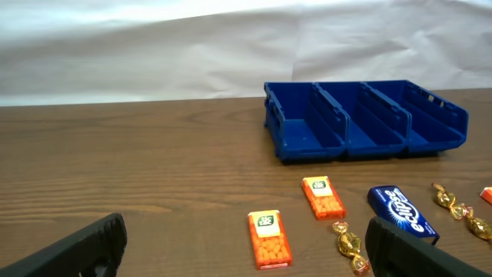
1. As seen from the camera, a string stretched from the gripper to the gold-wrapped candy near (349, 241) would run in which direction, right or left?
right
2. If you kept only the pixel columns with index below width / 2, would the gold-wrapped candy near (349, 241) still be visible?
no
